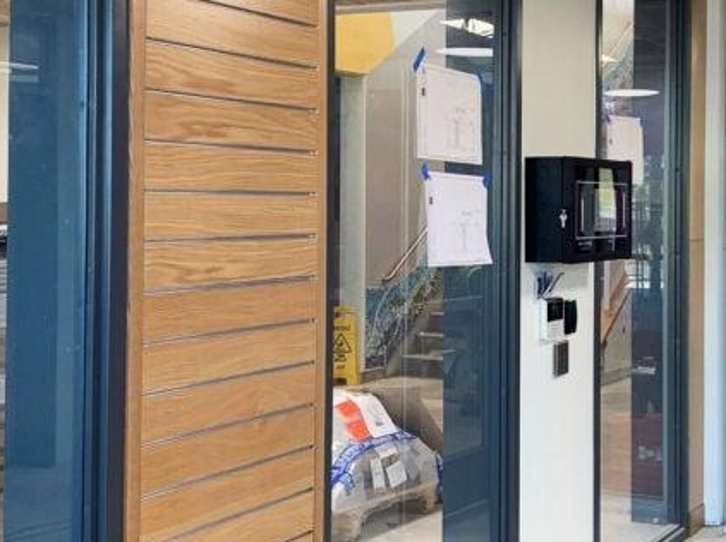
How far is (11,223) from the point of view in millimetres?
2419

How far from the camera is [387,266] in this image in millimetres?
3630

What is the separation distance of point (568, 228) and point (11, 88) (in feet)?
6.58

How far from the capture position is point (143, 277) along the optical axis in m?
2.40

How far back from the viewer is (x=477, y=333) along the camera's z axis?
3.85 meters

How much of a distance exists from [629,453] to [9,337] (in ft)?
10.5

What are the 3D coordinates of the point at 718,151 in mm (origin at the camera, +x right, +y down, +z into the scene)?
(1562, -524, 5544)

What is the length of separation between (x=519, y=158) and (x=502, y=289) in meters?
0.40

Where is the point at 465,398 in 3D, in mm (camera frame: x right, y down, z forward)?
(312, 383, 3874)

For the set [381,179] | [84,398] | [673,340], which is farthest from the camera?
[673,340]

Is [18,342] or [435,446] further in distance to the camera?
[435,446]

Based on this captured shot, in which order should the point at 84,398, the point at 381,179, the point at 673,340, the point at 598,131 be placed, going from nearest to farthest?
the point at 84,398, the point at 381,179, the point at 598,131, the point at 673,340

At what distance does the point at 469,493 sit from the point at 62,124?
6.51 feet

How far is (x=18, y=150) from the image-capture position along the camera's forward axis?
2.39 m

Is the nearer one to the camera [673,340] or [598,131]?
[598,131]

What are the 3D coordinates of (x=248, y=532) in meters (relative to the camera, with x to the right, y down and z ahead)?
(-0.24, 0.54, 2.72)

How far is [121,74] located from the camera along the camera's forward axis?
233 centimetres

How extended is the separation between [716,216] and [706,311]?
1.37ft

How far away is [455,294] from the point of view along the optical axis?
12.5ft

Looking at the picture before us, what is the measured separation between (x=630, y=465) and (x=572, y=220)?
1.49m

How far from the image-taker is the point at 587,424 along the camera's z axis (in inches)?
173

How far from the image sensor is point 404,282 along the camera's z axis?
3.73 metres

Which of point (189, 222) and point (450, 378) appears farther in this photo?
point (450, 378)
